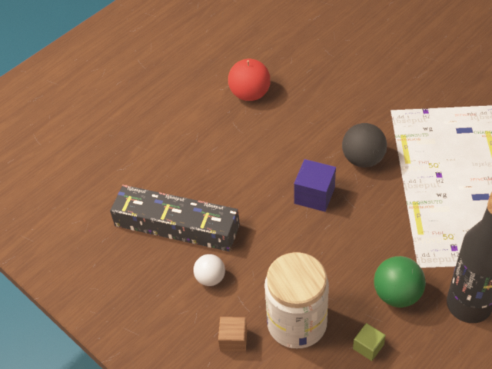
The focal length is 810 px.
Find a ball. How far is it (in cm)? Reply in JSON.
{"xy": [209, 270], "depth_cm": 107.7}
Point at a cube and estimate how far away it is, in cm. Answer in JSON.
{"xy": [369, 341], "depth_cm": 101.1}
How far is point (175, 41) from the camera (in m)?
1.42
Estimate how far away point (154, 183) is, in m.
1.23
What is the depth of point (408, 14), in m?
1.43
